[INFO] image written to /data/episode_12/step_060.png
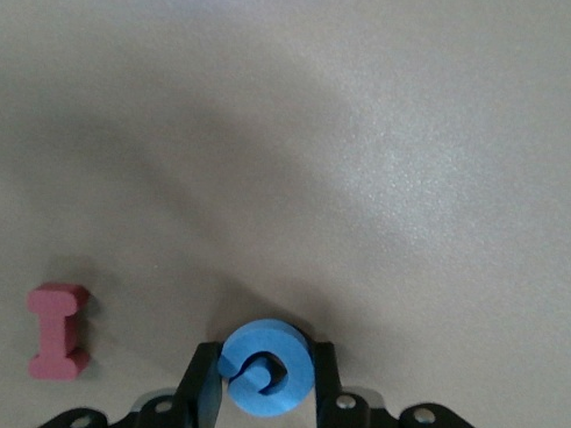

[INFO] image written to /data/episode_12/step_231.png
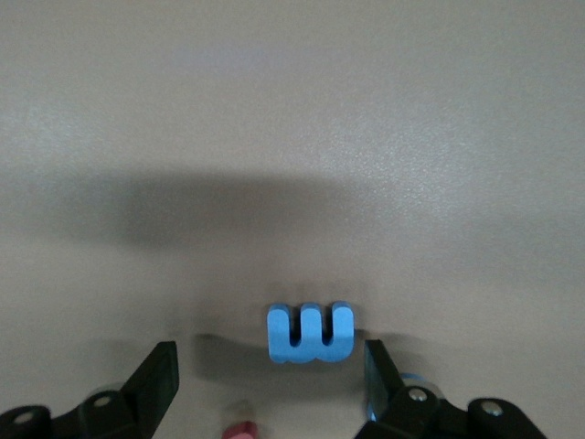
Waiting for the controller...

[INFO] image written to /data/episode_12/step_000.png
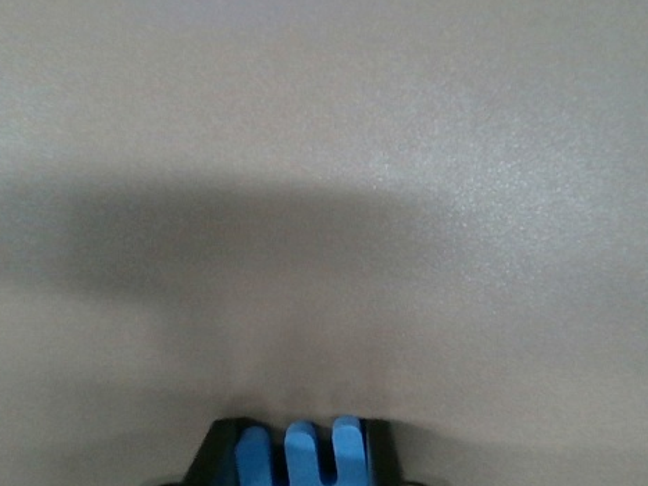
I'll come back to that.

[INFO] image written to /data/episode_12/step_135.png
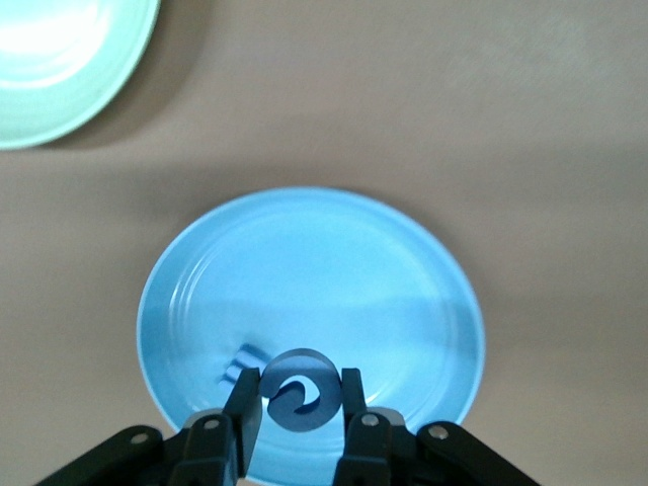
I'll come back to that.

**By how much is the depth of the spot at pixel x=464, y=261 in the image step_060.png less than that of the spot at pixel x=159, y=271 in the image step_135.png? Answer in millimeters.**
67 millimeters

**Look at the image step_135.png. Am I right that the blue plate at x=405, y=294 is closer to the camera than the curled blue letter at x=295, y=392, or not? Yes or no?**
No

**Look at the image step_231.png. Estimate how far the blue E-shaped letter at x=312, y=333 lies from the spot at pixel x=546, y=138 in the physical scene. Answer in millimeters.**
Around 127 millimeters

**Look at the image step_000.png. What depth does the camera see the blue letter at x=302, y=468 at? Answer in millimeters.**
Around 143 millimeters

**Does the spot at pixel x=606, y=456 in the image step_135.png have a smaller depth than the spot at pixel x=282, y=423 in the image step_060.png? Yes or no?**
No

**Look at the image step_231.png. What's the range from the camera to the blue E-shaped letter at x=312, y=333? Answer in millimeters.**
Around 148 millimeters

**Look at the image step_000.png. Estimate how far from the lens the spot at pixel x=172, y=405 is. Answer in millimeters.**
Around 150 millimeters

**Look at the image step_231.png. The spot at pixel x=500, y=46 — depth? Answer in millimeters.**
Around 143 millimeters

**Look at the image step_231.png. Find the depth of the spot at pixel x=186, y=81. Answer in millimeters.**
Around 147 millimeters

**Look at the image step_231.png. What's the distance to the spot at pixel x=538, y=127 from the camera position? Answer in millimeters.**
Around 145 millimeters

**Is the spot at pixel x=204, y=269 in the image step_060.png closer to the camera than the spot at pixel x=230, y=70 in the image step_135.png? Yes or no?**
Yes

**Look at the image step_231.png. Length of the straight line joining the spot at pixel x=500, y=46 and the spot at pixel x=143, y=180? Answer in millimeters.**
Around 158 millimeters

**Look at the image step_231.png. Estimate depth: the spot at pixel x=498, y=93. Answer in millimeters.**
Around 144 millimeters

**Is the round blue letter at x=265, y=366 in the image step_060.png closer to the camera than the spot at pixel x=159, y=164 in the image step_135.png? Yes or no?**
Yes

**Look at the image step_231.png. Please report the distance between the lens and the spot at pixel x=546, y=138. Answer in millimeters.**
Around 145 millimeters

